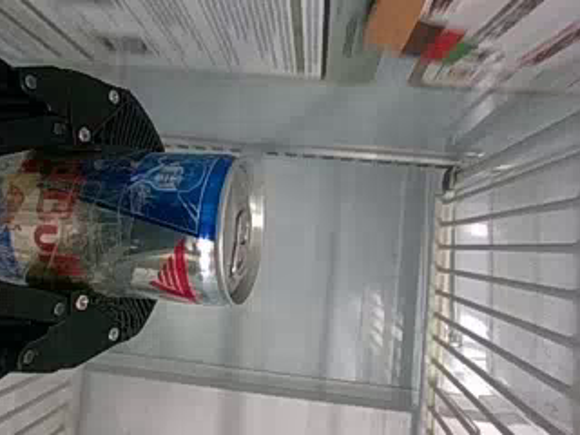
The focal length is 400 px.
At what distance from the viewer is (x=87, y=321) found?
135 mm

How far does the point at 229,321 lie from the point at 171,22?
0.808ft

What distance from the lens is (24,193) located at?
13.4 cm

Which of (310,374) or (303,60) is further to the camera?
(310,374)

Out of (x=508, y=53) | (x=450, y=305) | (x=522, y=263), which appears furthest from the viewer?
(x=450, y=305)

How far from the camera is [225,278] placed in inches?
5.23

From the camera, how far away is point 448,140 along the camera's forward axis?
23.8 cm

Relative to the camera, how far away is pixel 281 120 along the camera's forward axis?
0.232 m

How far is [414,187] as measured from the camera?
0.315m

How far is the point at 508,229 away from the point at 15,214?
215mm

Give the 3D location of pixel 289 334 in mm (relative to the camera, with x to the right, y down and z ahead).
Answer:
(-1, 96, 323)

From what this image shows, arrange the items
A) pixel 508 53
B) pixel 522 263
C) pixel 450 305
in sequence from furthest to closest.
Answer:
pixel 450 305, pixel 522 263, pixel 508 53

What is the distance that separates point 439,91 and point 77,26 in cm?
14.6

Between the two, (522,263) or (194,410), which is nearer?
(522,263)

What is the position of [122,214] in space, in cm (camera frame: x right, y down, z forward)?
(-5.6, -0.1, 13.1)

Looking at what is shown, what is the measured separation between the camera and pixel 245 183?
147 mm

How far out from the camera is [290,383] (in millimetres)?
322

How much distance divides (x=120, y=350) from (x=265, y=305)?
0.430 ft

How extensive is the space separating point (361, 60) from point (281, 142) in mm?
136

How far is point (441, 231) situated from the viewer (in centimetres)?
29.2

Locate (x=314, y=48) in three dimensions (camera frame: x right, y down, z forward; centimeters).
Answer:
(0.9, -6.2, 14.4)

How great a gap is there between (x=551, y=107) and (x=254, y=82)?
0.430ft
